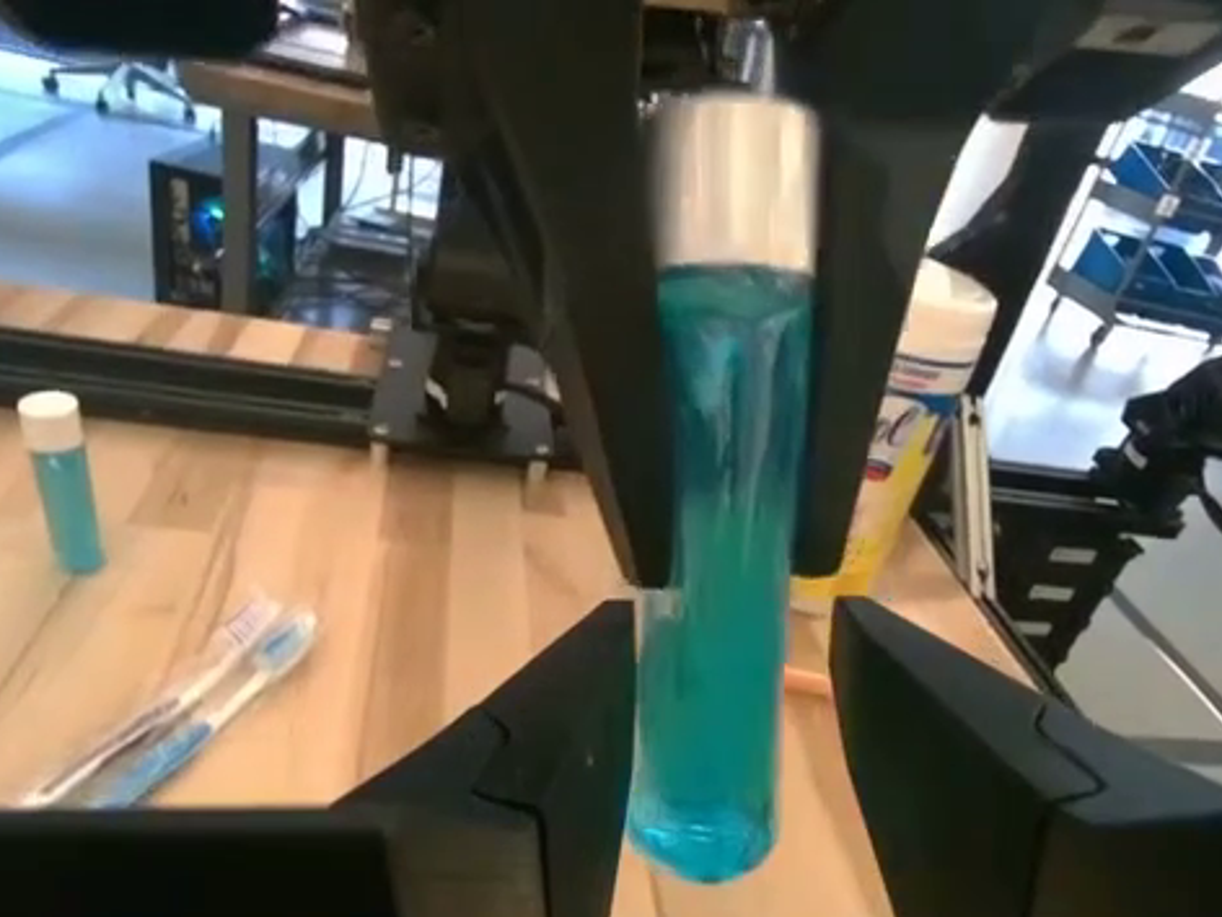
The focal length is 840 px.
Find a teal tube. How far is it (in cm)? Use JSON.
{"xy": [713, 651], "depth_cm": 9.7}
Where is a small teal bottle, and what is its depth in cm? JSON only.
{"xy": [60, 480], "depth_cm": 38.8}
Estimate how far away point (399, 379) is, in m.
0.608
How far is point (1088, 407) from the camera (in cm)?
371.0
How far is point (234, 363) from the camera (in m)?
0.593
